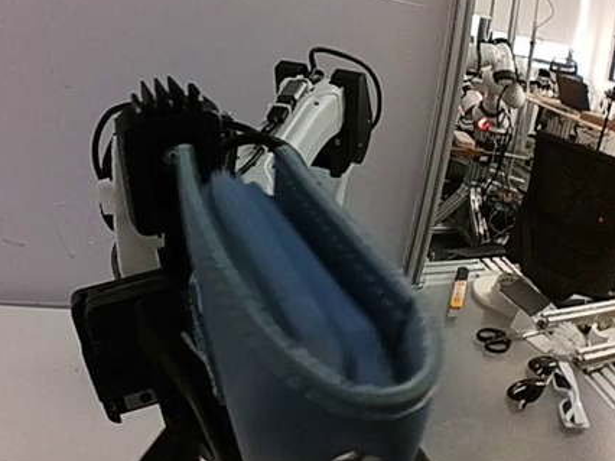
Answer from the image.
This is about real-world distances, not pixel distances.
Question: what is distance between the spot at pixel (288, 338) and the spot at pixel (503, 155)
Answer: 3.036m

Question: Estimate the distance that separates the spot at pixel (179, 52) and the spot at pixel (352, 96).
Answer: 0.348m

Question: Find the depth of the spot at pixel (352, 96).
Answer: 0.472m

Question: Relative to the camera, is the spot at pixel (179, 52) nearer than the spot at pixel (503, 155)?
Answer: yes

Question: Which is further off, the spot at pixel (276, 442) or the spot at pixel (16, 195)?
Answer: the spot at pixel (16, 195)

